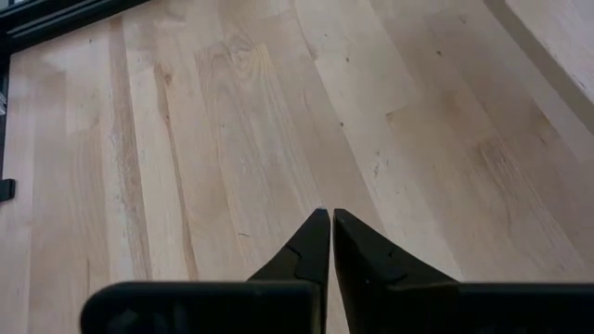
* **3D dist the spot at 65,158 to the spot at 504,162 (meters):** 0.496
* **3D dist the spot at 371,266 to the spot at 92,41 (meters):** 0.534
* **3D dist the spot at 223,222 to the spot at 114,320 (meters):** 0.283
